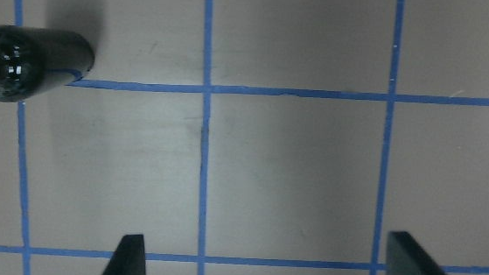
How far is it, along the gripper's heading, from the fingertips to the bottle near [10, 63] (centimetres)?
About 20.2 cm along the axis.
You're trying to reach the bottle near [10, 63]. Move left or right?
Left, that's it.
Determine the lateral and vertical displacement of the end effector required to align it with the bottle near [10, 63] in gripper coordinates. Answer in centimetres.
Move the gripper 20.6 cm left and 6.7 cm up.
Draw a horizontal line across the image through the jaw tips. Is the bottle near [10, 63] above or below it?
In the image, the bottle near [10, 63] is above the jaw tips.
